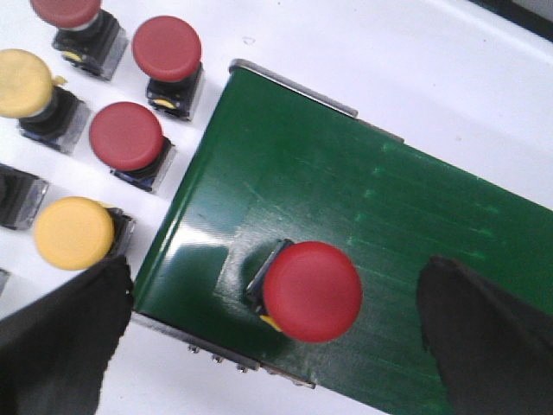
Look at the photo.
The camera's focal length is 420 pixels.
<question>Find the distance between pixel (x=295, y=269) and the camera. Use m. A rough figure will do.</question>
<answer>0.16</answer>
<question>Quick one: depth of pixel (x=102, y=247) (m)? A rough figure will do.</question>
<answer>0.22</answer>
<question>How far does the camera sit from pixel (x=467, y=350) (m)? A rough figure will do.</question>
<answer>0.09</answer>
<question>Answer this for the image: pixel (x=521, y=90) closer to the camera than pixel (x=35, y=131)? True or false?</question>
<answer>False</answer>
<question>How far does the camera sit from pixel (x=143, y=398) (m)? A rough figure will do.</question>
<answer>0.28</answer>
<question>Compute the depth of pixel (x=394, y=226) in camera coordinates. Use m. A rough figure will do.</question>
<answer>0.25</answer>
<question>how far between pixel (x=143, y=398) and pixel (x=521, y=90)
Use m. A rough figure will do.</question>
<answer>0.37</answer>
